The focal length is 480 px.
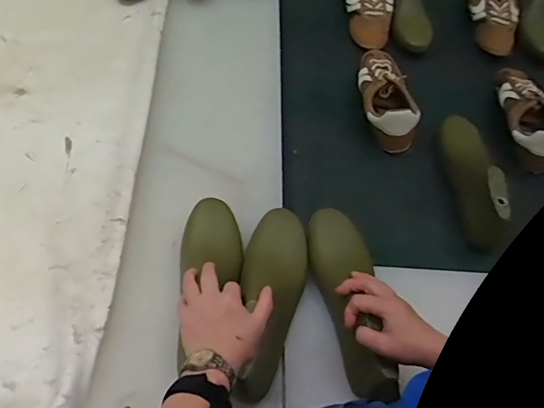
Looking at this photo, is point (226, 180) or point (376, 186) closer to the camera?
point (226, 180)

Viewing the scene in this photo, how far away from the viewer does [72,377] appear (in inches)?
22.30

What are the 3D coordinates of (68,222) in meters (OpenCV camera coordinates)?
(-0.306, 0.027, 0.701)

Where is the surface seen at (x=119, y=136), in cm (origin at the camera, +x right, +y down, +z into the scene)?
(-25.7, -11.4, 79.3)

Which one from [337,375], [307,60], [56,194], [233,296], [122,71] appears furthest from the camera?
[307,60]

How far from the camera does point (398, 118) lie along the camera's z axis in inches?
34.40

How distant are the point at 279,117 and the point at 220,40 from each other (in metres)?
0.210

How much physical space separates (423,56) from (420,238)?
454 millimetres

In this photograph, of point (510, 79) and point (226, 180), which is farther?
point (510, 79)

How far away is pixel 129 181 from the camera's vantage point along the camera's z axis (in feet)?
2.426

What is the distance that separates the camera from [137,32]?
963mm

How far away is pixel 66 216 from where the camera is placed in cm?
70.7

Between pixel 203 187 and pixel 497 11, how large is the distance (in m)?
0.837

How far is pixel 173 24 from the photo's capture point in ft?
3.171

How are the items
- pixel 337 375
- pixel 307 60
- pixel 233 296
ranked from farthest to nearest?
1. pixel 307 60
2. pixel 337 375
3. pixel 233 296

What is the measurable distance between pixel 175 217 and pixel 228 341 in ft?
0.897

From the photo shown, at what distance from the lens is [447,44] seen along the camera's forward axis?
111.8 cm

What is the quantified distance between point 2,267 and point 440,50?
3.129ft

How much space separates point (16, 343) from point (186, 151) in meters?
0.385

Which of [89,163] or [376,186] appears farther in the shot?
[376,186]

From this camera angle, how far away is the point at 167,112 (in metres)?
0.851

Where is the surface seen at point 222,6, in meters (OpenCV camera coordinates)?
(-0.106, -0.418, 1.016)

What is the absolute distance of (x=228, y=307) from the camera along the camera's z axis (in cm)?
53.2
